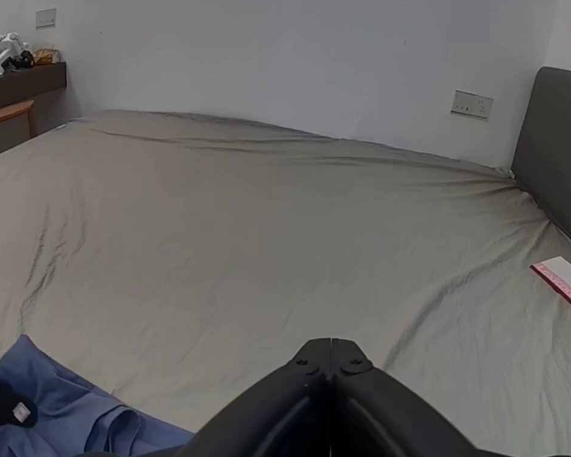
(1) camera to the surface at [297, 245] distance pls
Reply in plain English.
Solution: The camera is 28.6 inches from the surface at [297, 245].
(2) Depth to the surface at [468, 43], please. Reply in plain English.
Solution: Looks like 43.2 inches.
(3) Roughly how much farther back than the surface at [211, 219] is the surface at [43, 125]? Reply in plain English.
Solution: The surface at [43, 125] is farther by 35.9 inches.
(4) I need the depth offset of the surface at [462, 132] relative to the surface at [133, 188], please. Reply in plain English.
Solution: by 16.2 inches
(5) Give the depth of the surface at [187, 143] relative to the camera. Reply in plain English.
Solution: Depth: 47.0 inches.
(6) I'm wondering how far the surface at [43, 125] is from the surface at [468, 43]. Reply in plain English.
Solution: 90.2 inches
